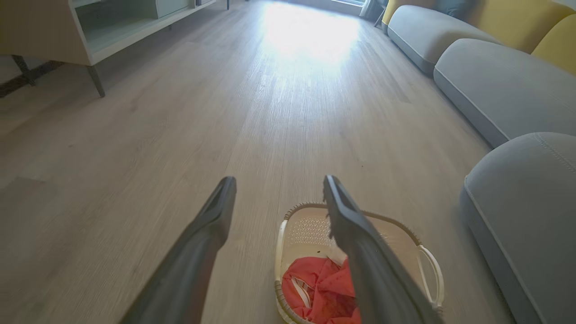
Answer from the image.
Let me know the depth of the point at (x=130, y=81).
Around 1046 mm
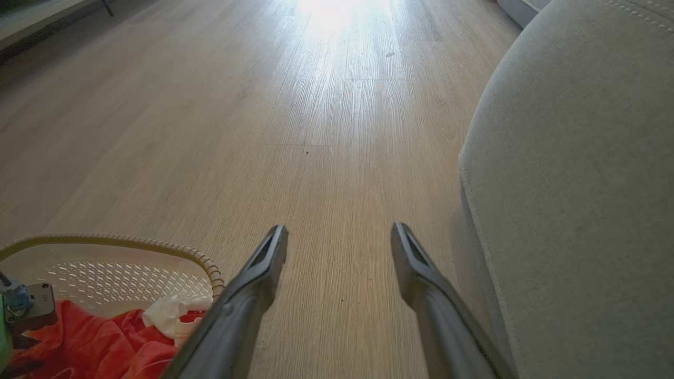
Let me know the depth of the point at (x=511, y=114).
Around 241 mm
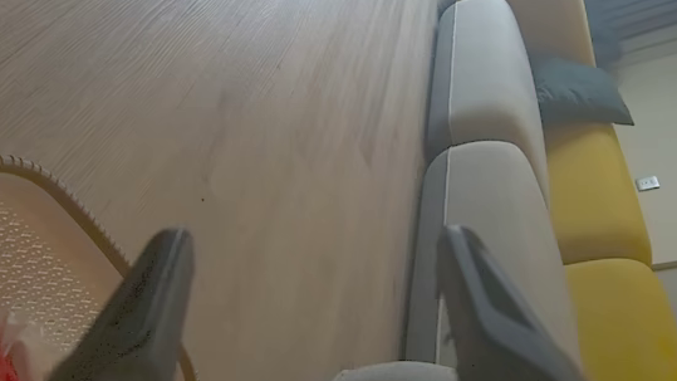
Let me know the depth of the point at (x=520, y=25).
Around 3039 mm
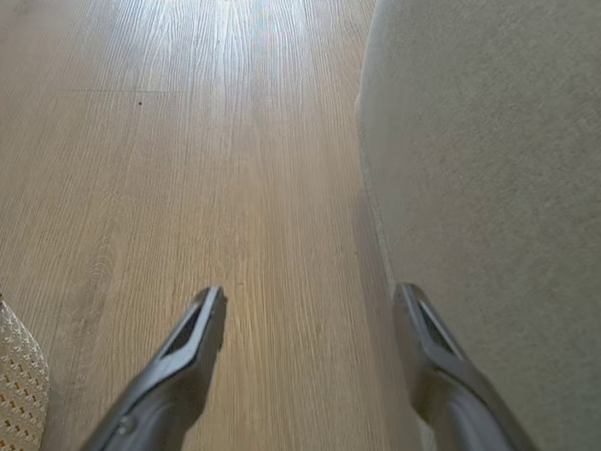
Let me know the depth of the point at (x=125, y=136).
Around 551 mm
